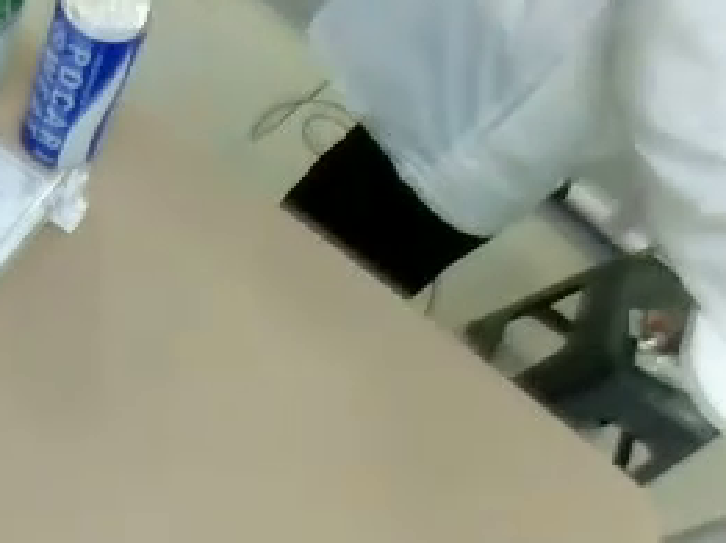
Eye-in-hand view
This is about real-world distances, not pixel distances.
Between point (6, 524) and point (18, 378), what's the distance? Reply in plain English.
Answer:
Straight line: 3.2 in.
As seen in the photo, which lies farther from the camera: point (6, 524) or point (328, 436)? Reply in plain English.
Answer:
Looks like point (328, 436).
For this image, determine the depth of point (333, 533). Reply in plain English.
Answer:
It's about 21.1 in away.
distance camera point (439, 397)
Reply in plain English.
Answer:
Looks like 23.3 in.
